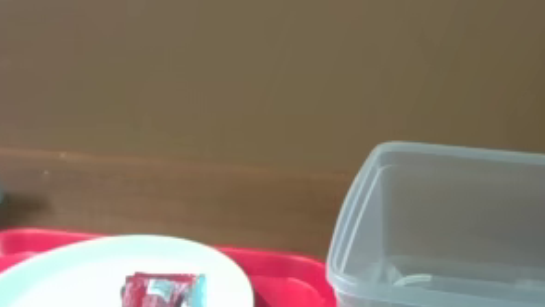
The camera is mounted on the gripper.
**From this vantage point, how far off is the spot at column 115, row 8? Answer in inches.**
Close to 25.0 in.

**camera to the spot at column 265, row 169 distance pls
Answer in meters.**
It's roughly 0.642 m from the lens.

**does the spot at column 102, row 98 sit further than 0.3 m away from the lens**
Yes

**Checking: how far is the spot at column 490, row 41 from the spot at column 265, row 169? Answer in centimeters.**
They're about 26.0 cm apart.

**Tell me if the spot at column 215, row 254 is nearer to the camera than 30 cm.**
No

